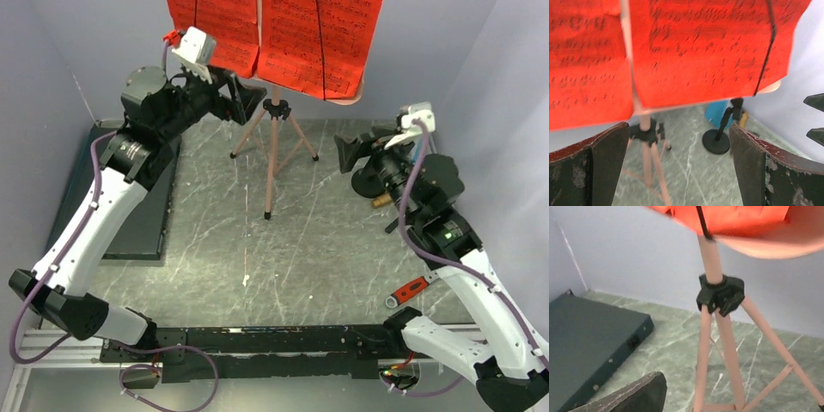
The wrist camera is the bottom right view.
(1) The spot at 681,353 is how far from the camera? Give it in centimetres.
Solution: It's roughly 74.9 centimetres from the lens.
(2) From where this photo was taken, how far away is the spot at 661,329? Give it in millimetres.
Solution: That's 828 millimetres.
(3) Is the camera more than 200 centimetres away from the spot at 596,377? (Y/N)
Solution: N
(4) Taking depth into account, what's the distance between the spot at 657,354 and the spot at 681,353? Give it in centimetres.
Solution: 5.3 centimetres or so.
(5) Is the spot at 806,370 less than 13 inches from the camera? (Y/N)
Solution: N
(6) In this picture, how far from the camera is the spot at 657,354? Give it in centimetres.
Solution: About 76.1 centimetres.
